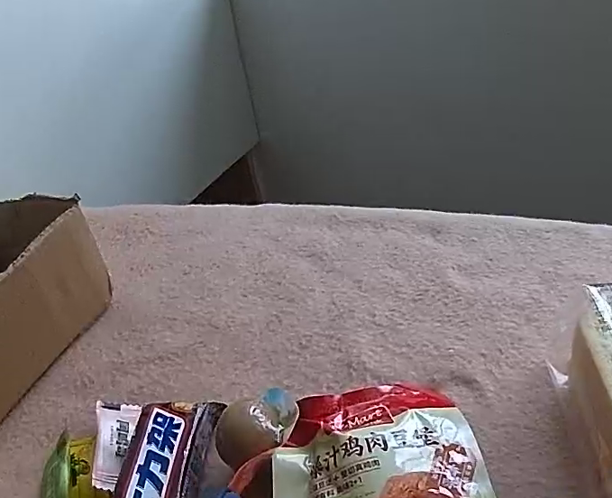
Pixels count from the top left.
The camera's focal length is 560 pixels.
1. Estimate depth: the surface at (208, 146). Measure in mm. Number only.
768
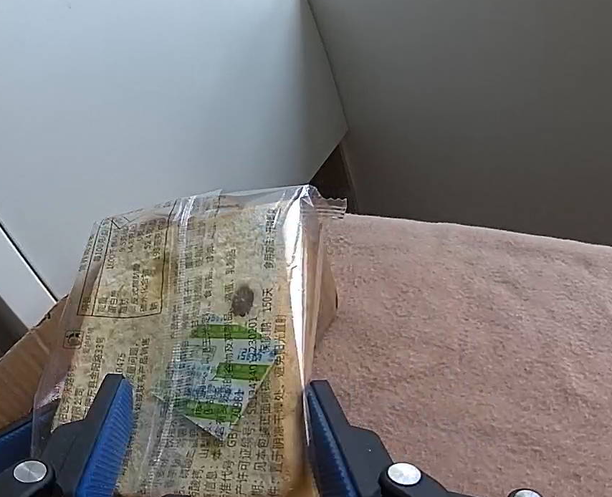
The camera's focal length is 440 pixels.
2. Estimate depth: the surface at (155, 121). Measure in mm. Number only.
435
